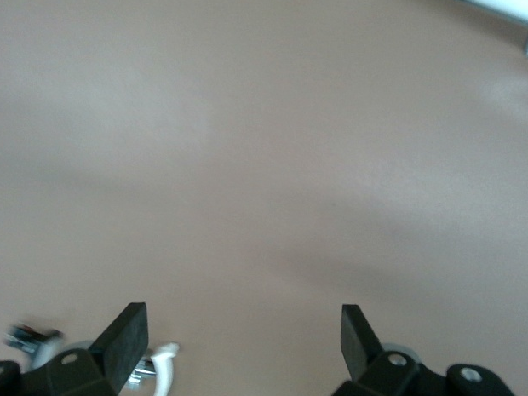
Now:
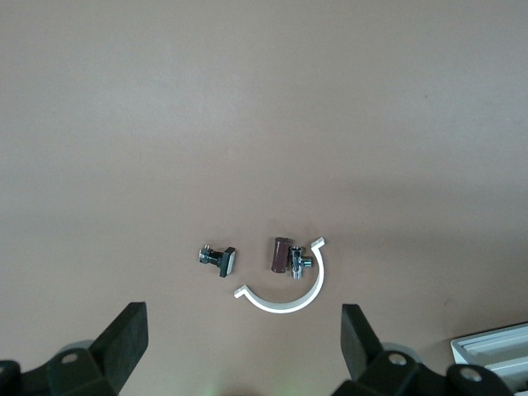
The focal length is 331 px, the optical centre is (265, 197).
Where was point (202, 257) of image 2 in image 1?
[9, 339]
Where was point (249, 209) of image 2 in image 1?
[90, 290]
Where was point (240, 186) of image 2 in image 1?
[85, 258]
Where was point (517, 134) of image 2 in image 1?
[425, 273]
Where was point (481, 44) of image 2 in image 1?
[406, 162]
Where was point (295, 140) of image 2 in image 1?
[166, 219]
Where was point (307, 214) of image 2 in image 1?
[163, 311]
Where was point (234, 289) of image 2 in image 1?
hidden
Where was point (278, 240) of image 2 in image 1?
hidden
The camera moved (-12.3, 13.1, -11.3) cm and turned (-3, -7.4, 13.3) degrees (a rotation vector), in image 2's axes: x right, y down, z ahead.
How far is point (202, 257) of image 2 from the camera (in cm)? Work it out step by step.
Match in image 1: (9, 339)
Lens distortion: small
With the camera's turn undone = (9, 339) rotated by (3, 7.4, -13.3) degrees = (108, 354)
Disparity in y = 354 - 257 = 97 px
Pixels from centre = 354 - 197 = 157 px
Depth = (focal length * move down - pixels from centre * move ahead) / disparity = (331 * 13.1 - 157 * (-11.3)) / 97 = (4336.1 - (-1774.1)) / 97 = 6110.2 / 97 = 63.0 cm
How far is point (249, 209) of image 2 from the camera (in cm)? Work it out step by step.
Match in image 1: (90, 290)
Lens distortion: small
With the camera's turn undone = (90, 290) rotated by (3, 7.4, -13.3) degrees = (165, 298)
Disparity in y = 298 - 209 = 89 px
Pixels from centre = 298 - 197 = 101 px
Depth = (focal length * move down - pixels from centre * move ahead) / disparity = (331 * 13.1 - 101 * (-11.3)) / 89 = (4336.1 - (-1141.3)) / 89 = 5477.4 / 89 = 61.5 cm
